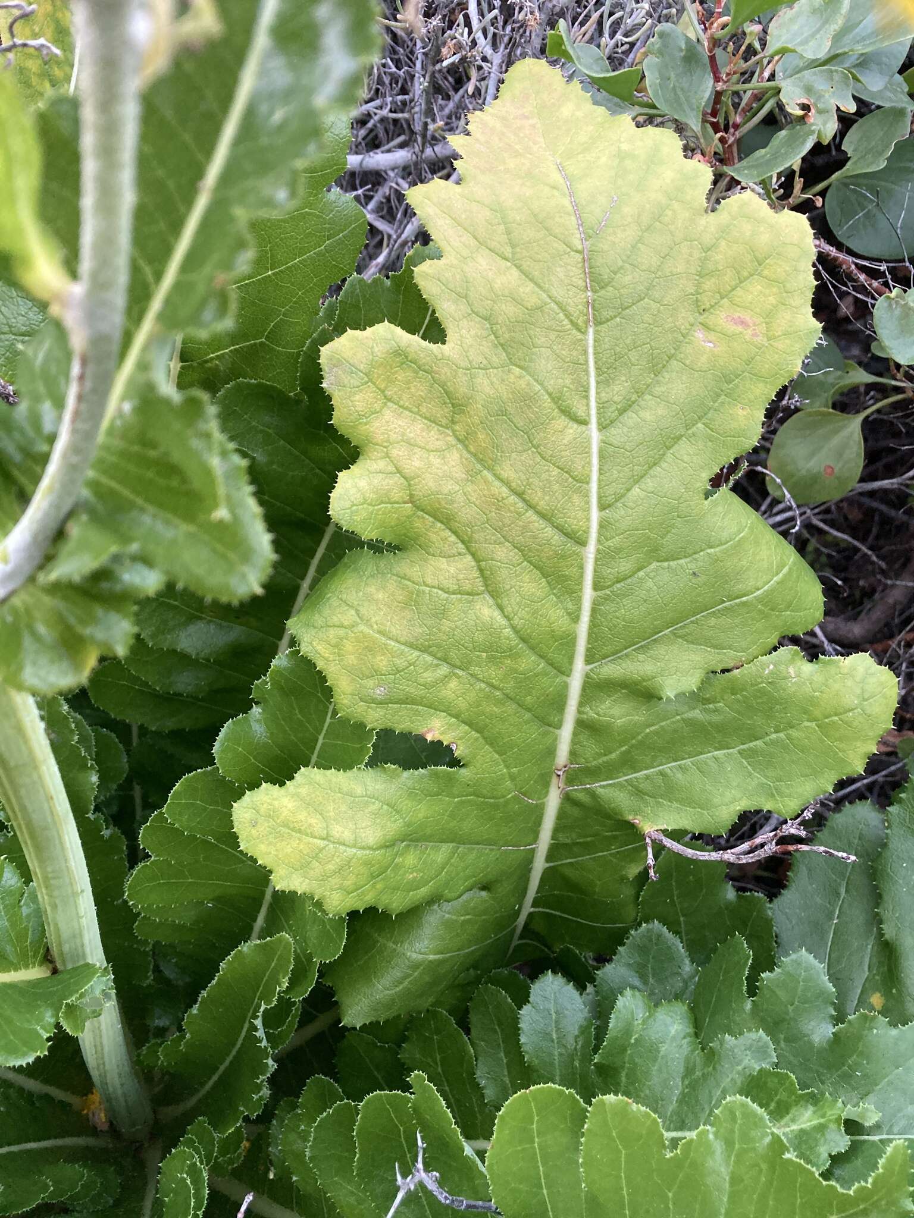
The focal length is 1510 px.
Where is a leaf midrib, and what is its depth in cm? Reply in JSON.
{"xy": [584, 611], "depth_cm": 32.6}
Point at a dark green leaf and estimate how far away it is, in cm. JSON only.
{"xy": [217, 891], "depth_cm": 35.4}
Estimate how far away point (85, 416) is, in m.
0.202
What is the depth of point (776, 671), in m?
0.331
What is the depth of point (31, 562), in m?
0.222
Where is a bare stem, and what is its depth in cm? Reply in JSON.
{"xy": [750, 847], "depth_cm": 36.3}
